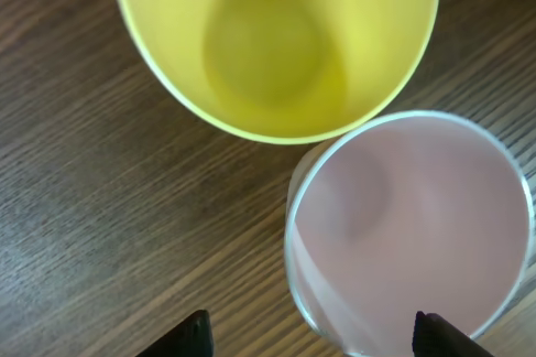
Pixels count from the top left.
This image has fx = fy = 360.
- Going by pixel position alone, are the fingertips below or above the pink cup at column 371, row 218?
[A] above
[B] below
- B
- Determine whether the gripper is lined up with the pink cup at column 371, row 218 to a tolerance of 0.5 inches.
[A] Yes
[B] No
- B
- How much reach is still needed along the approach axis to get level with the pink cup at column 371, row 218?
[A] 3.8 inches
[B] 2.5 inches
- A
